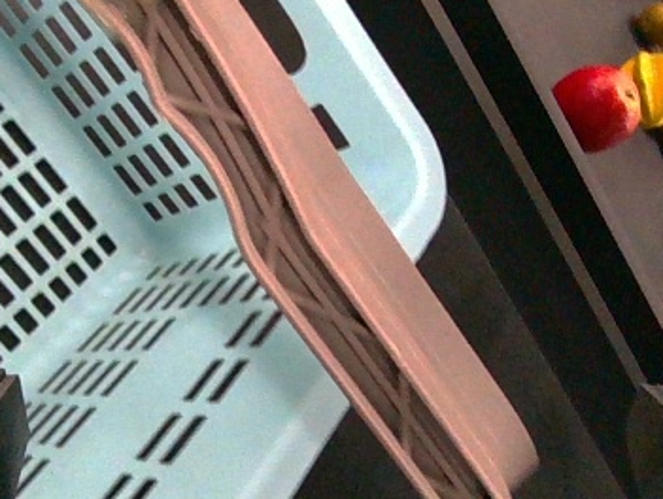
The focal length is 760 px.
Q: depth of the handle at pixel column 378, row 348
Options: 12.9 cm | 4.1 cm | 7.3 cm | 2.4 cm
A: 12.9 cm
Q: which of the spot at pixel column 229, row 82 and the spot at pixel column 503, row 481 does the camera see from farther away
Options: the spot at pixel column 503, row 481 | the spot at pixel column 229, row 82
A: the spot at pixel column 503, row 481
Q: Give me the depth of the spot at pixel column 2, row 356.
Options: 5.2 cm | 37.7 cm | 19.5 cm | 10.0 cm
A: 37.7 cm
